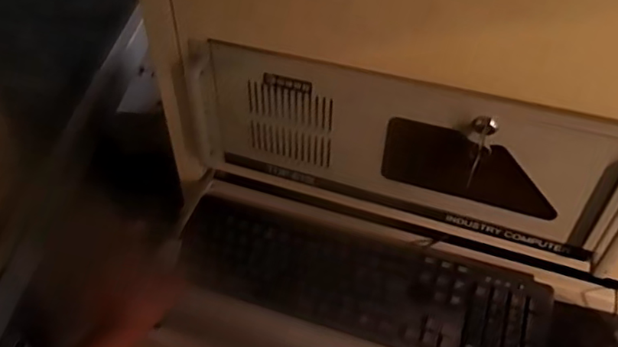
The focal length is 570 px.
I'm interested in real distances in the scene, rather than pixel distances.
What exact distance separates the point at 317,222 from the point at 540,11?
362 mm

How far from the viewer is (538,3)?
0.484m

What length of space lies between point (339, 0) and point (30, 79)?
1.766 metres

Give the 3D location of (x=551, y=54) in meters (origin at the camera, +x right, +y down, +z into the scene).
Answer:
(0.204, -0.100, 0.507)

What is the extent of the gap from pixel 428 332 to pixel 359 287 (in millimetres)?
94

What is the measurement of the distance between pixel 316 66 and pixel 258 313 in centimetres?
29.5

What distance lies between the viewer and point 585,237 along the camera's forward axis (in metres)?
0.612

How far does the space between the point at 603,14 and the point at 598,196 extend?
0.183m

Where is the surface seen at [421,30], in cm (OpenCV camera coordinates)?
(10.1, -12.8, 53.1)

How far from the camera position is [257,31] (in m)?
0.599

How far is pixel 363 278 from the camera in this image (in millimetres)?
683

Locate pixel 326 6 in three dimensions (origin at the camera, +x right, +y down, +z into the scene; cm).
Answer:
(1.5, -15.8, 54.9)

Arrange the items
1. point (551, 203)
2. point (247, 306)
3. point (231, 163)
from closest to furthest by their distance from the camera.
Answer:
1. point (551, 203)
2. point (247, 306)
3. point (231, 163)

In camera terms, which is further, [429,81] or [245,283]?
[245,283]

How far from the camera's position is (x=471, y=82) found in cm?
54.7

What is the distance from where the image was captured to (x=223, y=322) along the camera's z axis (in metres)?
0.664

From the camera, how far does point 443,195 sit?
0.659m

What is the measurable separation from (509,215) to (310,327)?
252 mm

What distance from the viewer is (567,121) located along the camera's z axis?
0.542 m

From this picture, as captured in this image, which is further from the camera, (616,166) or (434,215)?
(434,215)

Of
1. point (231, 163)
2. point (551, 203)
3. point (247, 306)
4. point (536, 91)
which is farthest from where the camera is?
point (231, 163)

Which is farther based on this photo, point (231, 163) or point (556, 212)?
point (231, 163)

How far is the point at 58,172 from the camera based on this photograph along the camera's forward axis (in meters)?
1.497
